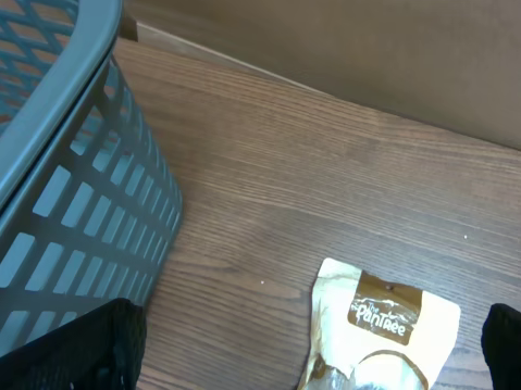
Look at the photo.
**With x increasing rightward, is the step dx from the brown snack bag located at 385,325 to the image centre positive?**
no

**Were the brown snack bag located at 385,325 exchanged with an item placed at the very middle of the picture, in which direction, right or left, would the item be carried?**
right

